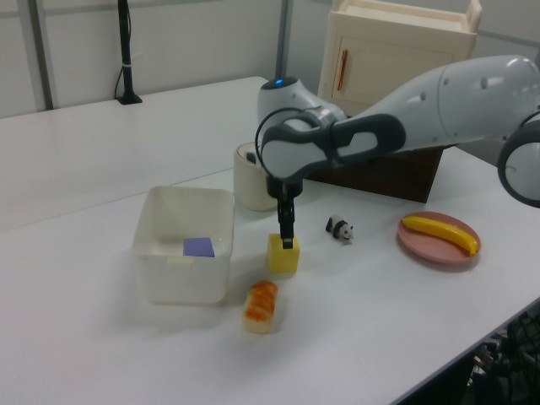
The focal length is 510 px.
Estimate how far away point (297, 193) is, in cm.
102.3
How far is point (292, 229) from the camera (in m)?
1.020
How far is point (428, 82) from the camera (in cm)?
70.4
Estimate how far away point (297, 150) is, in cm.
80.8
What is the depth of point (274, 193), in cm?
102.1
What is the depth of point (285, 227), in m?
1.018
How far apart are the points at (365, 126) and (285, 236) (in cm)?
36.2
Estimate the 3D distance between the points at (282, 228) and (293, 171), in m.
0.214
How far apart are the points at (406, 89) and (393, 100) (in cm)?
2.5
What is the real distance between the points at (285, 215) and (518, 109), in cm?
48.4
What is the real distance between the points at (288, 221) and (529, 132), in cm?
51.2
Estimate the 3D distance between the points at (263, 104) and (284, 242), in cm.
30.3
